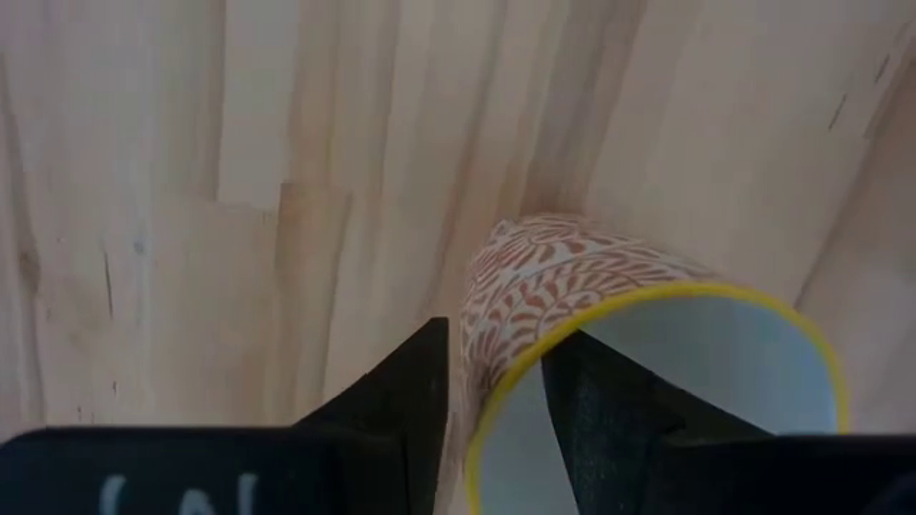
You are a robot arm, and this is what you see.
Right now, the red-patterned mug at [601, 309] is 2.7 cm from the gripper tips.
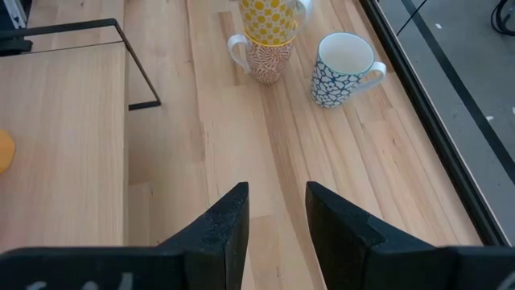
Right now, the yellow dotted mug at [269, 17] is 31.4 cm from the gripper tips.
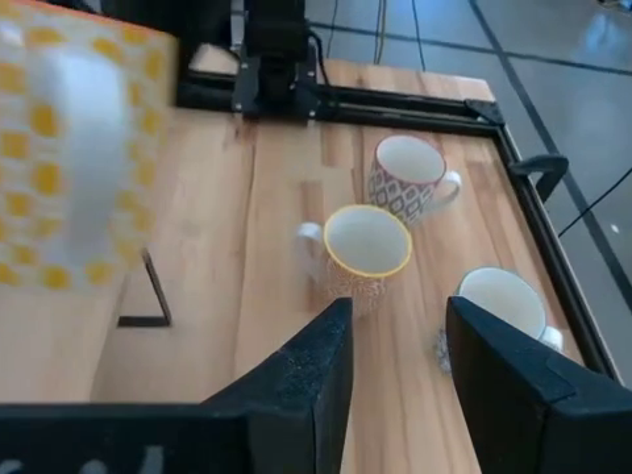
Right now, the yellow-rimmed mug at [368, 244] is 32.5 cm from the gripper tips.
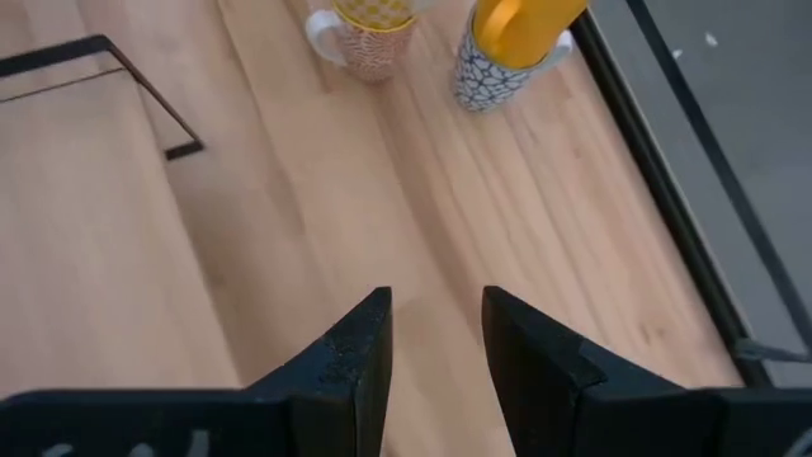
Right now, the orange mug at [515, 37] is 30.1 cm from the gripper tips.
